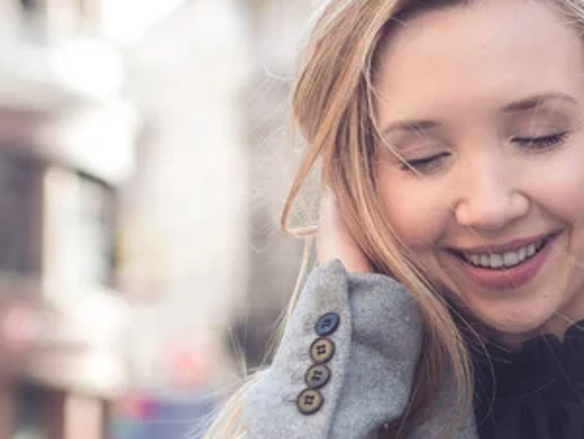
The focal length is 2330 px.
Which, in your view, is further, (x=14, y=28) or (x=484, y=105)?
(x=14, y=28)

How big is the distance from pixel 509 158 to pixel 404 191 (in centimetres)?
12

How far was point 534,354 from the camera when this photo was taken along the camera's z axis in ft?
8.31

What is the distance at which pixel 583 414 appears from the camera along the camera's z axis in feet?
8.34

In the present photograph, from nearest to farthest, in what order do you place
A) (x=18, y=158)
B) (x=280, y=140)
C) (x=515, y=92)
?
(x=515, y=92) → (x=280, y=140) → (x=18, y=158)

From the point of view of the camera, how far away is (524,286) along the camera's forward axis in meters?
2.51

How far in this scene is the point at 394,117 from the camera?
97.7 inches

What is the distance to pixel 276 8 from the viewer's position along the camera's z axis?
216 ft

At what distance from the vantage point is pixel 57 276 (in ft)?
110

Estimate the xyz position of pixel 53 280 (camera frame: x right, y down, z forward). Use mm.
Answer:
(-3427, 878, 33379)

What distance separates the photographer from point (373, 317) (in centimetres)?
250

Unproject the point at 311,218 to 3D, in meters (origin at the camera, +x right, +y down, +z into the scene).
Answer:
(0.02, 0.00, 2.74)

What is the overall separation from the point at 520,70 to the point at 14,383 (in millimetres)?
30537

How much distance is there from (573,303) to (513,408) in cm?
13

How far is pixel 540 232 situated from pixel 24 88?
102 feet

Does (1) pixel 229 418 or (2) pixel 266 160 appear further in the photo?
(2) pixel 266 160

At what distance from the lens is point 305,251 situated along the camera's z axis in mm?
2771

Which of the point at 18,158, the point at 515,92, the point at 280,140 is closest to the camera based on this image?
the point at 515,92

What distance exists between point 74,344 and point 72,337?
0.44 ft

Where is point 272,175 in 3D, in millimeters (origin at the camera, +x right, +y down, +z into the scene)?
(-25, -57, 3048)

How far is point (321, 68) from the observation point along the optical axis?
2589 mm

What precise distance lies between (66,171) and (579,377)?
104ft

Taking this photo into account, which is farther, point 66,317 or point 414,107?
point 66,317
